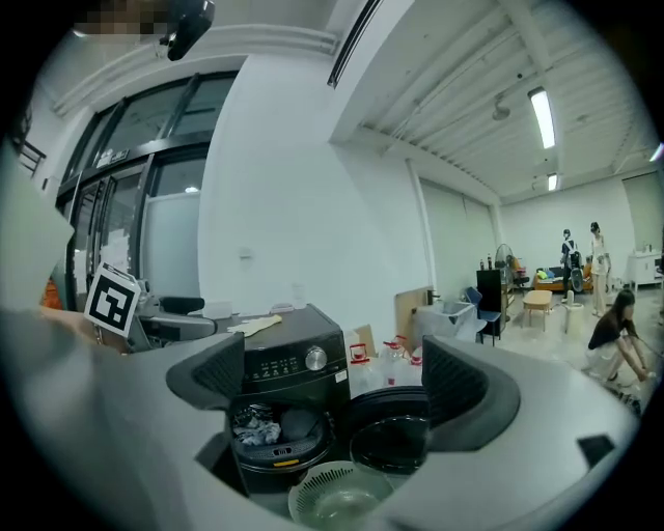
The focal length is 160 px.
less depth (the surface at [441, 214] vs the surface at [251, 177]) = The surface at [251, 177]
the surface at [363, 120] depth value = 1.40 m
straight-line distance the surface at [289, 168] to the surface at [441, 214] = 2.36 m
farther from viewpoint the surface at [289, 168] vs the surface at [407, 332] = The surface at [407, 332]
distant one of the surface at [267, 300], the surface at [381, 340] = The surface at [381, 340]
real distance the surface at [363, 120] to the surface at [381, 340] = 2.40 m
